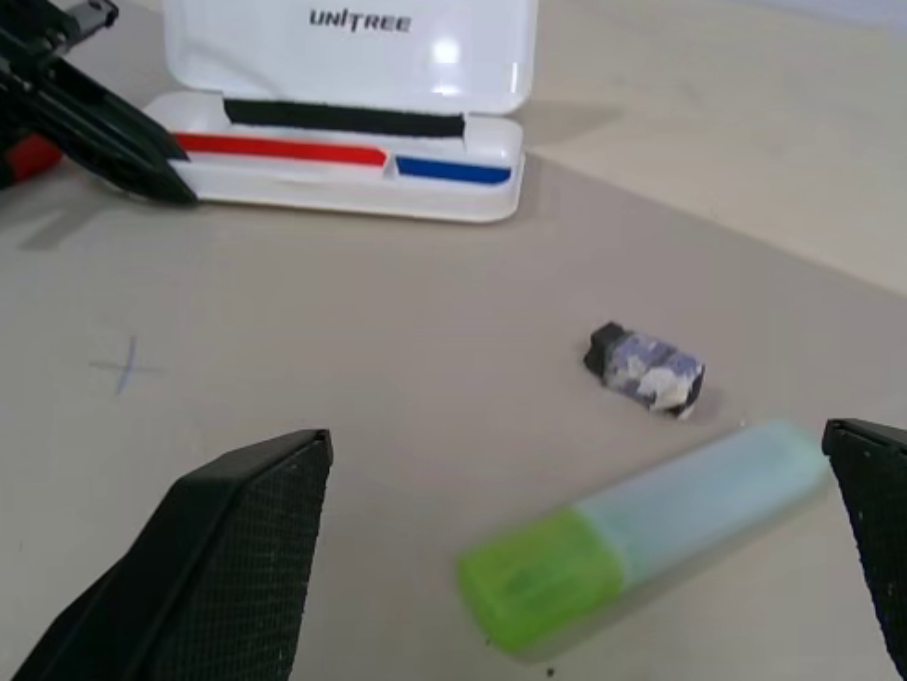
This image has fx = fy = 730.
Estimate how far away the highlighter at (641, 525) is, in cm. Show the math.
Actual size ≈ 2.8 cm
Edges: (620, 482), (666, 573)
Size in the image = sqrt((666 - 620)^2 + (573 - 482)^2) = 102 px
Depth = focal length * actual size / size in the image = 730 * 2.8 / 102 = 20.0 cm
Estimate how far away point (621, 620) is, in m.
0.18
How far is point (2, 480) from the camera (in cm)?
20.9
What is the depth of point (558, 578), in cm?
17.4
